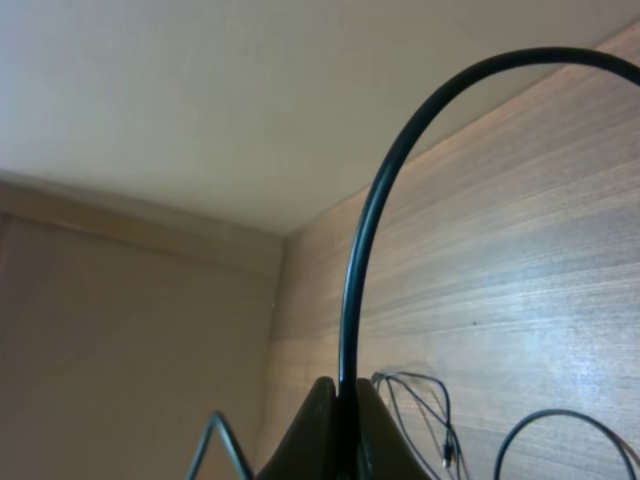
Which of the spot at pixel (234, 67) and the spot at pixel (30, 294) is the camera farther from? the spot at pixel (30, 294)
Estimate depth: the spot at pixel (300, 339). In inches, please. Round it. ~36 in
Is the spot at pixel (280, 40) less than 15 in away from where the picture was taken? no
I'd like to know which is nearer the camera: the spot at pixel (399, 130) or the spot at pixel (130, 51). the spot at pixel (130, 51)
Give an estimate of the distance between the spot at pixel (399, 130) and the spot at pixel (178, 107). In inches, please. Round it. ~12 in
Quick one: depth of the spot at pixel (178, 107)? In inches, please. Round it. ~25 in
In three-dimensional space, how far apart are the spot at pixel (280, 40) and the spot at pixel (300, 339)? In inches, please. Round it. ~24 in
